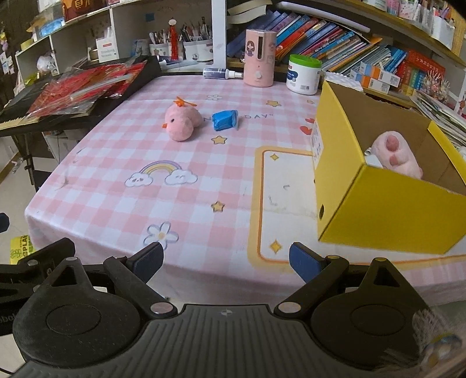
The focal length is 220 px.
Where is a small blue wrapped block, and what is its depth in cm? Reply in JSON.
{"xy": [223, 120], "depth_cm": 37.1}
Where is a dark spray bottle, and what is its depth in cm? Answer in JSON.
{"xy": [221, 73], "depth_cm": 56.9}
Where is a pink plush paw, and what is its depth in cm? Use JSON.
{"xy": [397, 154], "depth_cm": 25.2}
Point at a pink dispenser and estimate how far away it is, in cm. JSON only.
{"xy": [260, 58], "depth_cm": 47.8}
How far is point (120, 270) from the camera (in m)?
0.075
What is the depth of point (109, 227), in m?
0.242
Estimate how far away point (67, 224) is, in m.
0.241
